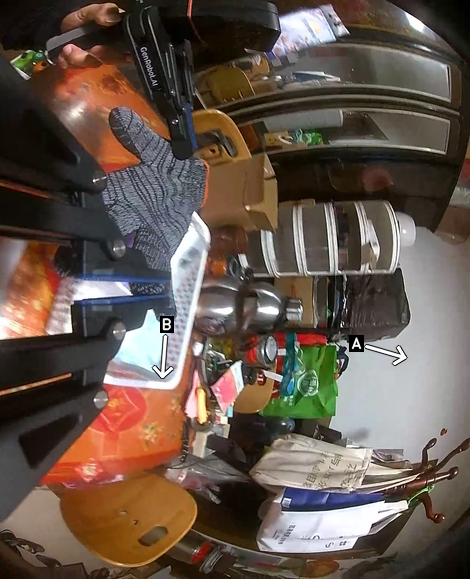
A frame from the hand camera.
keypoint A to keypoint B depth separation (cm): 65.0
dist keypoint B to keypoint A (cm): 141.9
